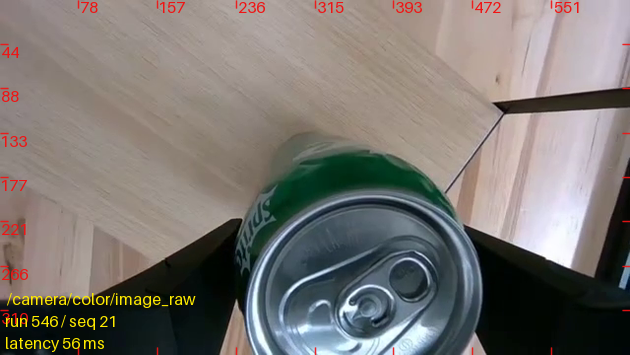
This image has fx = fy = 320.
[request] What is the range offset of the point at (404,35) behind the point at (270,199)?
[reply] About 111 millimeters
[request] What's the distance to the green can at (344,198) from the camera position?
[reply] About 66 millimeters
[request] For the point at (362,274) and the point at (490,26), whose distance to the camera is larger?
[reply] The point at (490,26)
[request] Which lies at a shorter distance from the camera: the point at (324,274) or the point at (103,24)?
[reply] The point at (324,274)
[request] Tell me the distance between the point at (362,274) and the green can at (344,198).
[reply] About 17 millimeters
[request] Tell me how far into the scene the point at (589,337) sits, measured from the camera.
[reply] About 55 millimeters
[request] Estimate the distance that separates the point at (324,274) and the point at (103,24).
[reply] About 187 millimeters
